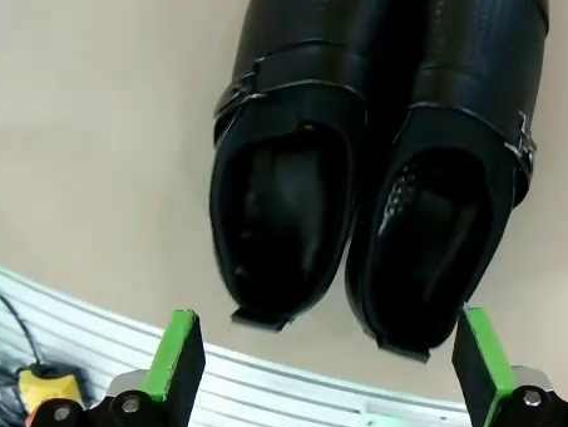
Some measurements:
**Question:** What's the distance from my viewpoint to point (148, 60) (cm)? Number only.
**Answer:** 28.5

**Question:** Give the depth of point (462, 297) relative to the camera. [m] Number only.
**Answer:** 0.203

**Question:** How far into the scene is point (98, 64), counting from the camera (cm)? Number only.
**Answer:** 29.2

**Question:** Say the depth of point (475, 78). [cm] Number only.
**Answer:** 17.9

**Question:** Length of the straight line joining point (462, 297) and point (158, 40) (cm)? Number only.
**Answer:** 24.1

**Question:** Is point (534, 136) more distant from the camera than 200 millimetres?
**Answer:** Yep

